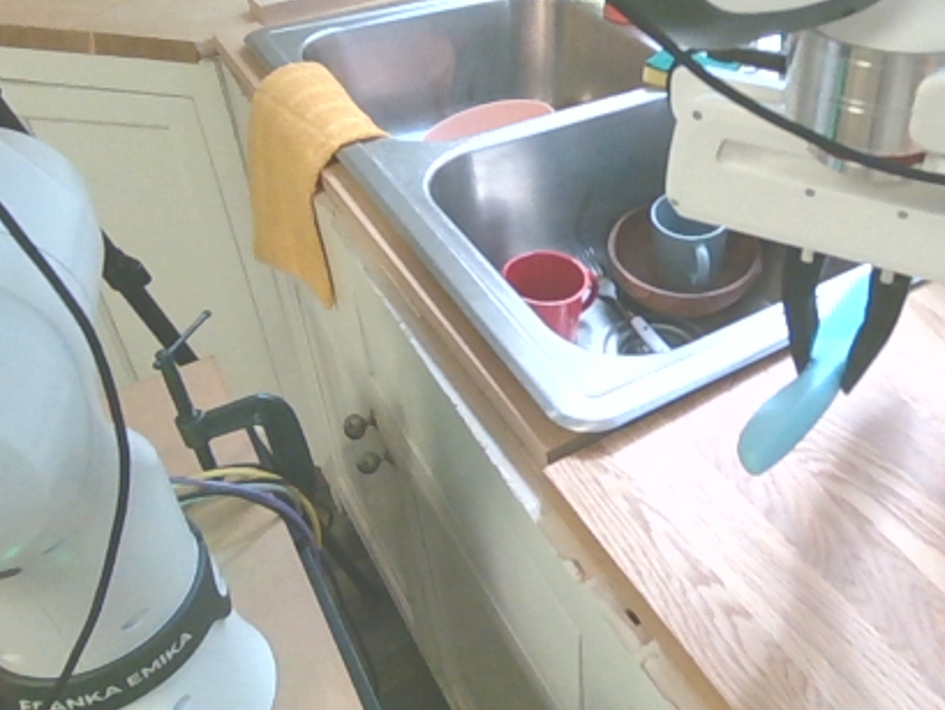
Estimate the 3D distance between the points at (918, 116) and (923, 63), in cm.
2.3
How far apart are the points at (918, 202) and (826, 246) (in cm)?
5.3
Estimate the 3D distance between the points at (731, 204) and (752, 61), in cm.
7.5
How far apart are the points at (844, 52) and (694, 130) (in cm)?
10.1
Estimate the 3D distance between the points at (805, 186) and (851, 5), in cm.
12.6
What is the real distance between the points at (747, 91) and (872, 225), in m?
0.087
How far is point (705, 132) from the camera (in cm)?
45.2
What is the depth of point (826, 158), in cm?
43.3
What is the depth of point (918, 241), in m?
0.431
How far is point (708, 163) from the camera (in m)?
0.462
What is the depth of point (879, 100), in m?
0.374
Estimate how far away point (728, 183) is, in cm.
46.3
